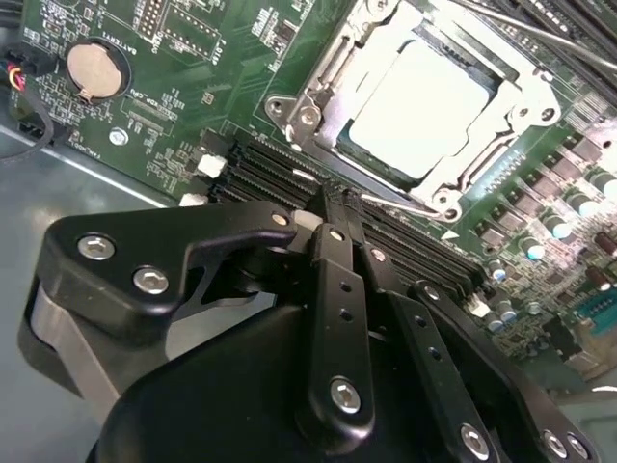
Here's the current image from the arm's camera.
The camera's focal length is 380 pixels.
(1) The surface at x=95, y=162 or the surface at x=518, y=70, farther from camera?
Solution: surface at x=95, y=162
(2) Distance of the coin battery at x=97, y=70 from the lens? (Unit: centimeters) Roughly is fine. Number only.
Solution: 14
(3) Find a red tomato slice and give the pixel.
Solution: No red tomato slice in this image
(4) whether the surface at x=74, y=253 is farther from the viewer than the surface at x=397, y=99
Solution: No
